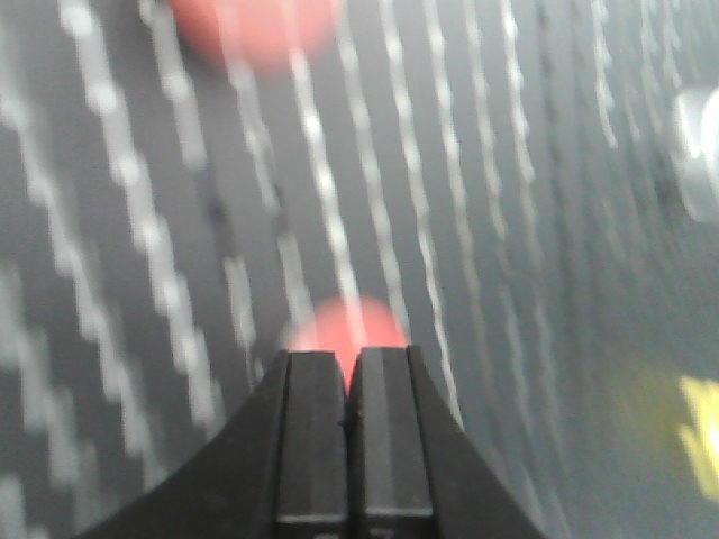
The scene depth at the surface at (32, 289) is 12.8 centimetres.
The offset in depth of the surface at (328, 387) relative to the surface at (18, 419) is -3.5 centimetres.
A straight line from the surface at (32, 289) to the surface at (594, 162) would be 21.0 centimetres long.
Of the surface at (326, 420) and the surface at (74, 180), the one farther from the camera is the surface at (74, 180).
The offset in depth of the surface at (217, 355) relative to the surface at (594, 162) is -8.1 centimetres.
